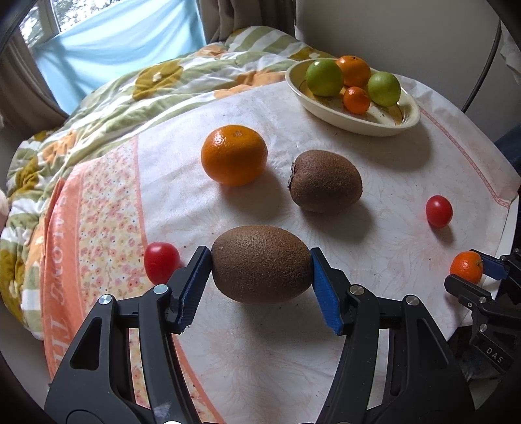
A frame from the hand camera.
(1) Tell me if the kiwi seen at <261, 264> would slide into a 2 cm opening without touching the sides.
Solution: no
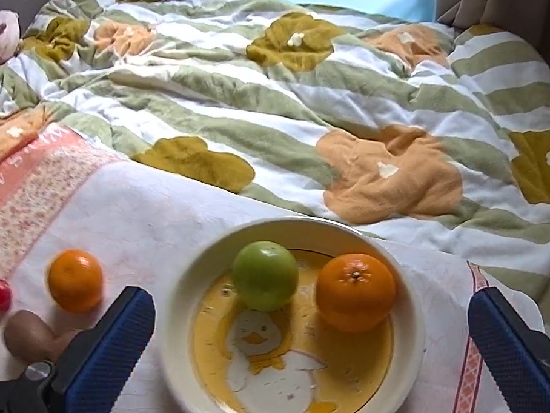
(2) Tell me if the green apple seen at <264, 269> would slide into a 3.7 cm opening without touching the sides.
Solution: no
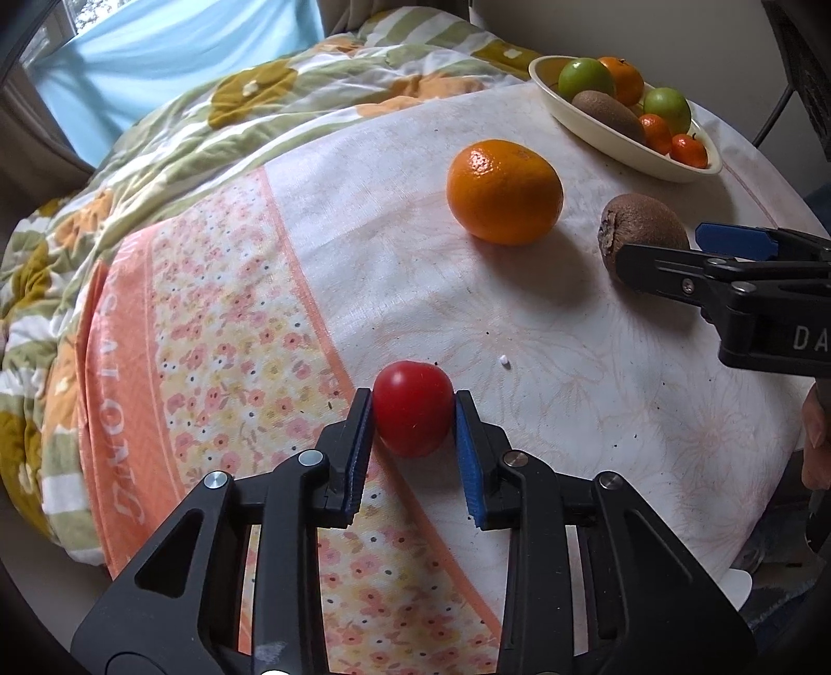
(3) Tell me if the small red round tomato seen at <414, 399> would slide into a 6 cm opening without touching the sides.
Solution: yes
